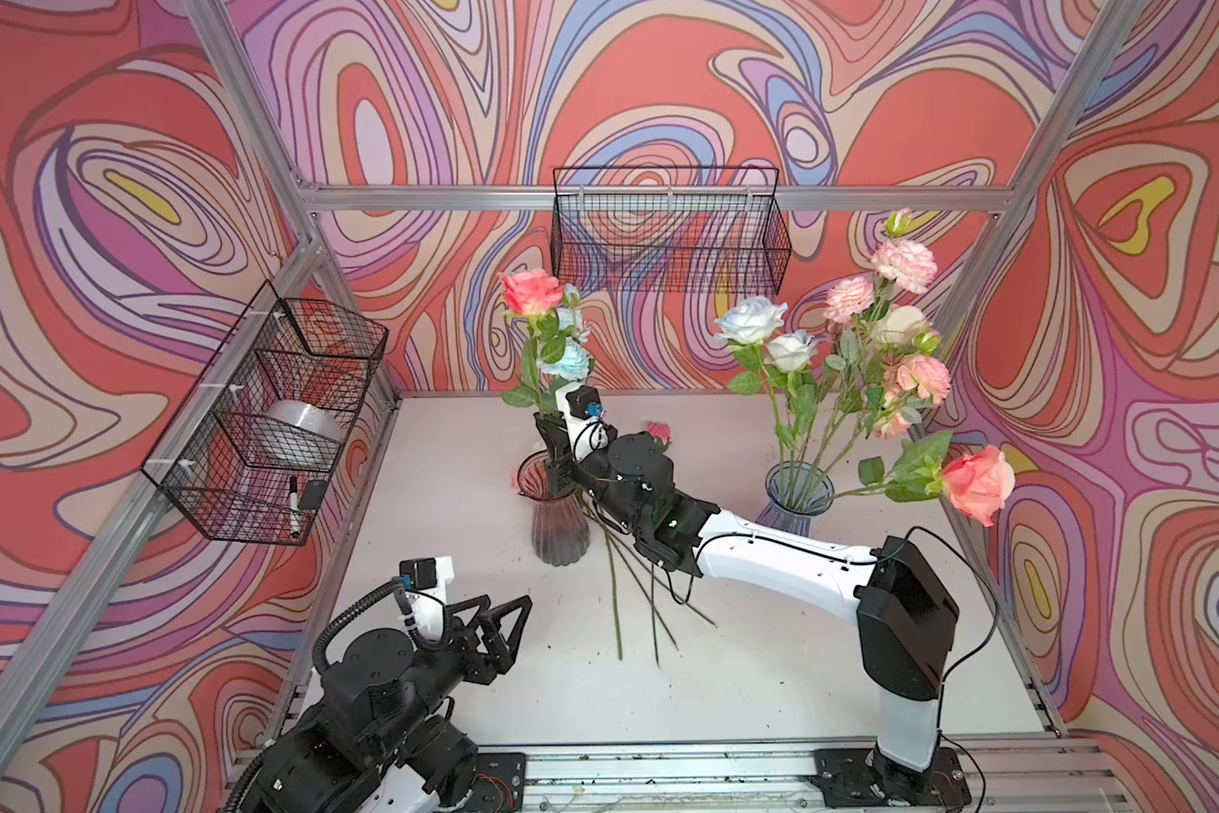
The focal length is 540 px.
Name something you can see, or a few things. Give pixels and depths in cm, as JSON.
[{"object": "pink carnation stem", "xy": [861, 302], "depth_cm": 69.9}, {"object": "blue white rose stem", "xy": [788, 356], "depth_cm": 74.4}, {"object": "purple glass vase", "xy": [797, 490], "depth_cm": 84.5}]
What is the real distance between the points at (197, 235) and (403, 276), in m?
0.356
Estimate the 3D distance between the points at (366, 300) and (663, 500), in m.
0.801
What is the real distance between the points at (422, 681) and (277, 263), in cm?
72.9
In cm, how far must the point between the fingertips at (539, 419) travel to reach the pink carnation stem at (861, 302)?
44.7
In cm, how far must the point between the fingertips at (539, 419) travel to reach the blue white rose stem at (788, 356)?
35.1
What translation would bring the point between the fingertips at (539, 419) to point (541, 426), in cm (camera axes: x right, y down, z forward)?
0.4, 1.0, -1.4
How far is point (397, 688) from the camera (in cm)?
46.7
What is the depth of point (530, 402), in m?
0.700
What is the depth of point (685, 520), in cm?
62.0
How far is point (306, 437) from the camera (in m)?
0.716
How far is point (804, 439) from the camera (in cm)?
81.0
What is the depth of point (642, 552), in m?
0.615
